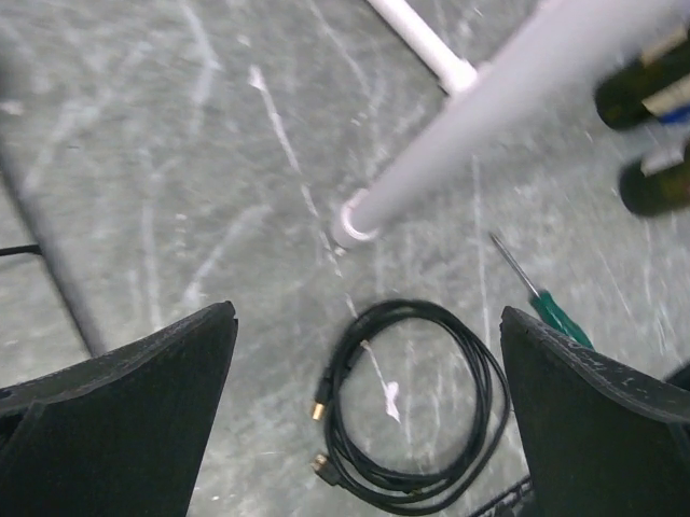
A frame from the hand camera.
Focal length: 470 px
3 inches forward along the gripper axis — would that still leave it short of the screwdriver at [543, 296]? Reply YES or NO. YES
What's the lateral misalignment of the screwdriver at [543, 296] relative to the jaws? Should be 15.6 centimeters to the right.
